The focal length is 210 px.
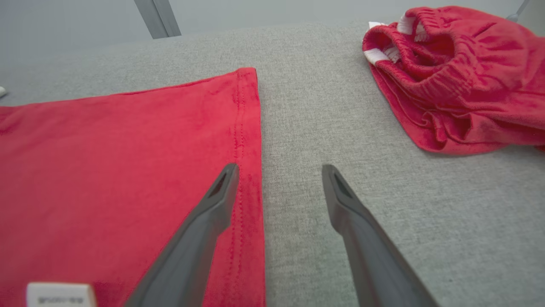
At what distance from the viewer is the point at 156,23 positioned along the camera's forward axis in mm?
511

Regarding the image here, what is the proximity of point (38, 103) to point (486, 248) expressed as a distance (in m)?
0.34

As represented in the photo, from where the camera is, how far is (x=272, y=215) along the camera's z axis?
113 millimetres

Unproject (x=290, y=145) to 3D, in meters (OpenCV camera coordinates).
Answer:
(0.012, -0.005, 0.140)

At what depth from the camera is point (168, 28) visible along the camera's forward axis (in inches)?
20.56

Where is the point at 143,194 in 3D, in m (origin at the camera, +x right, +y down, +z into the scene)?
(-0.075, 0.024, 0.121)

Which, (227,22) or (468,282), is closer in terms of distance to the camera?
(468,282)

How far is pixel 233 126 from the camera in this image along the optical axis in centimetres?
14.5

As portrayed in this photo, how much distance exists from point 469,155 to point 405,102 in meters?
0.05

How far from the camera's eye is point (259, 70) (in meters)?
0.19

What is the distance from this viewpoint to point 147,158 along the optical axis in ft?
0.45

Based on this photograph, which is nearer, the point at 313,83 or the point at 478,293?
the point at 478,293

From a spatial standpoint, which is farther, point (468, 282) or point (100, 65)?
point (100, 65)

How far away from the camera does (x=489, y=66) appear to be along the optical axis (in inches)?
4.31

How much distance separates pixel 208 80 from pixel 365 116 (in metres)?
0.13

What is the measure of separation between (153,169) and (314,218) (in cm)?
10.1

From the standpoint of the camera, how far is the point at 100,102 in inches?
6.64

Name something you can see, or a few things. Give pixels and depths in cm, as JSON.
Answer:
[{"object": "hem", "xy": [247, 128], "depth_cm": 14.3}]
